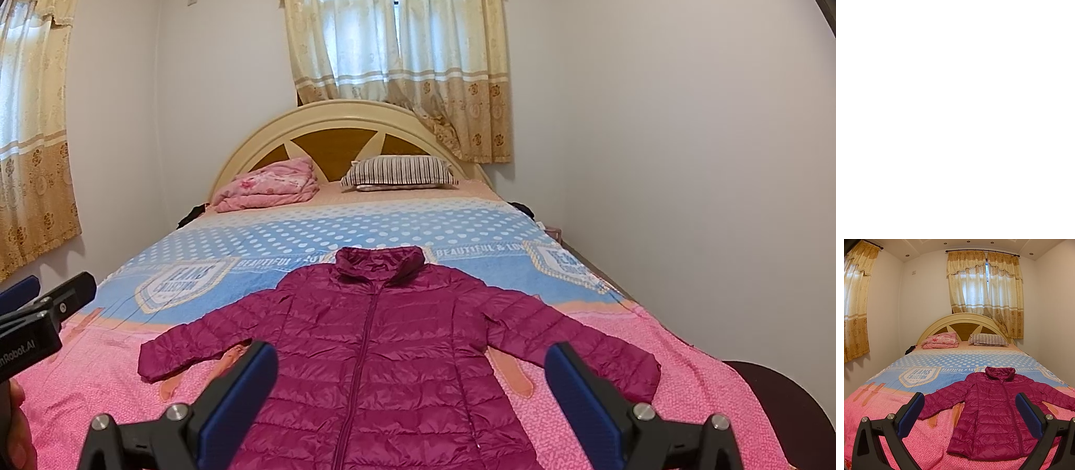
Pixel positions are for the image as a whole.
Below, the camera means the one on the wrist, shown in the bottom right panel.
the surface at (x=1003, y=305) camera depth = 176.5cm.
camera-to-jacket at pixel (x=997, y=408) distance = 40.9cm.
larger camera distance the bed at pixel (x=885, y=399) or the surface at (x=904, y=337) = The surface at (x=904, y=337).
camera depth of the surface at (x=1019, y=344) = 191.6cm.
depth of the surface at (x=924, y=298) = 192.0cm.
the surface at (x=908, y=442) range from camera = 25.9cm.
distance from camera to the surface at (x=965, y=452) = 22.0cm.
the surface at (x=924, y=390) distance to camera = 58.8cm.
